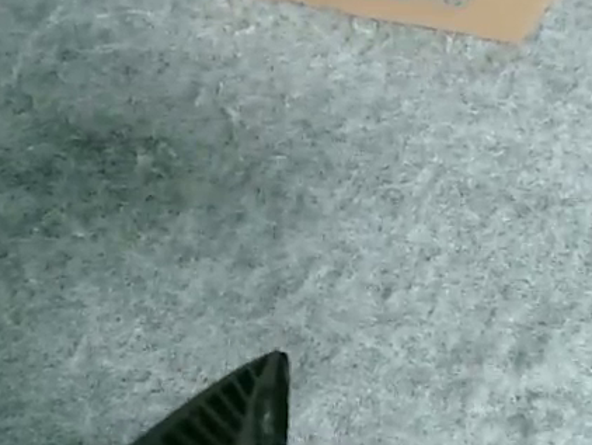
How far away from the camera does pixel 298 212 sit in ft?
0.894

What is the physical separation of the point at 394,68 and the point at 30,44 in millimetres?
159

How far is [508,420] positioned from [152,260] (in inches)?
6.41

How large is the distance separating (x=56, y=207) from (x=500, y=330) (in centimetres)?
19.3

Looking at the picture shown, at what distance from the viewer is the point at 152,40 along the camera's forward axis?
28.8 cm

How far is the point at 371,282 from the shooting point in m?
0.267

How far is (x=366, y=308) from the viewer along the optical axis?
0.265 m

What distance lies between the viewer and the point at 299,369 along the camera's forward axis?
0.259m

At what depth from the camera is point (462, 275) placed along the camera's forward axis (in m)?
0.269

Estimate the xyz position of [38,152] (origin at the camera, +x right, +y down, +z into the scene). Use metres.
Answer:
(-0.108, -0.029, 0.275)

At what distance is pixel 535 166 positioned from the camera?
0.281m

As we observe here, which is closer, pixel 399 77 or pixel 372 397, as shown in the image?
pixel 372 397

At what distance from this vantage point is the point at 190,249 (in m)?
0.268

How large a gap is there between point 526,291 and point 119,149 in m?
0.185

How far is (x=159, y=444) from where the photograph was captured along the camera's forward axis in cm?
9.9

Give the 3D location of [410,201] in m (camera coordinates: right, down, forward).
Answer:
(0.050, -0.009, 0.275)

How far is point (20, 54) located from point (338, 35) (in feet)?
0.454

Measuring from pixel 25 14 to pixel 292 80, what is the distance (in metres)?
0.119

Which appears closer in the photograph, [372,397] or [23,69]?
[372,397]

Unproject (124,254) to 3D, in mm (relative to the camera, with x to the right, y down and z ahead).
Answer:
(-71, 14, 267)
